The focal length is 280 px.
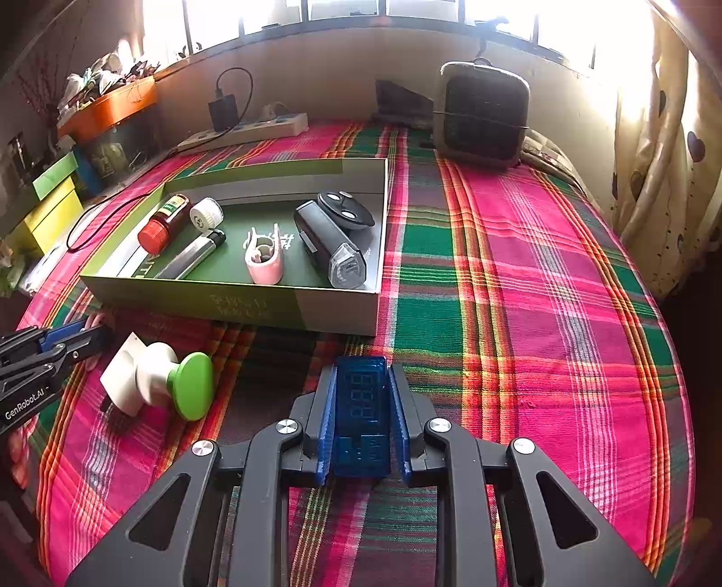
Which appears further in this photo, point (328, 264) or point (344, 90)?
point (344, 90)

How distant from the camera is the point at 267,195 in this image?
0.773 ft

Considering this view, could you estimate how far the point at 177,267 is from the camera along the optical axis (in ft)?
0.555

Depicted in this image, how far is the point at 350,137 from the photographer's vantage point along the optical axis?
0.362 m

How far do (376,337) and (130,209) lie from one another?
15.30 inches

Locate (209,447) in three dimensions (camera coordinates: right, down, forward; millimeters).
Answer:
(-44, 42, 65)

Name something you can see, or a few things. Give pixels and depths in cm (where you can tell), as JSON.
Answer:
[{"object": "curtain", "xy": [668, 158]}, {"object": "grey heater", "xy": [481, 113], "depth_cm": 24.2}, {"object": "box", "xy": [235, 307], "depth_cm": 13.7}, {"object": "black torch", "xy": [332, 246], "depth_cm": 15.0}]

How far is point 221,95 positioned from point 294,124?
0.176m

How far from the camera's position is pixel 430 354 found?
0.448 feet

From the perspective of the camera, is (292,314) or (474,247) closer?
(292,314)

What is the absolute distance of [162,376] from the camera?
10.3 cm

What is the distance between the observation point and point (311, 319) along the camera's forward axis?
0.137 m

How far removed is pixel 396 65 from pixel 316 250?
432mm

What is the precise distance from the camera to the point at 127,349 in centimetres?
11.7

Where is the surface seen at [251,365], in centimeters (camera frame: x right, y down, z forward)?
(-5.6, 3.2, 13.5)

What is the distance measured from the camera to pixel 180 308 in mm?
147

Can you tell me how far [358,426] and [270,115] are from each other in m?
0.502

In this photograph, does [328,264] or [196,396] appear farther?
[328,264]
